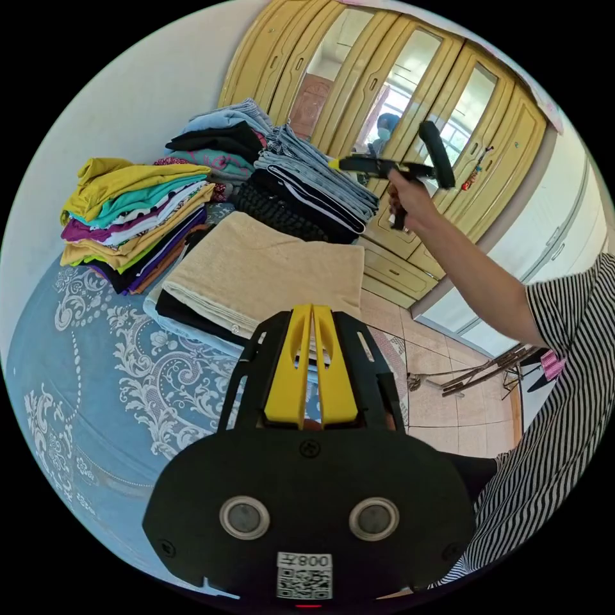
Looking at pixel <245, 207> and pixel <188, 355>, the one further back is pixel <245, 207>.
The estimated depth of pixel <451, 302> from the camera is 1.538 m.
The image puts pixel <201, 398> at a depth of 0.312 m.
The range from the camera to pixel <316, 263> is 0.476 m.
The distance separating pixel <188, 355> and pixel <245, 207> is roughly 0.630 m.
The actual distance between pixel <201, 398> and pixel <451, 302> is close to 2.125 m.
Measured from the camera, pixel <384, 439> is 0.048 m away.
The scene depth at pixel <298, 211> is 0.628 m.
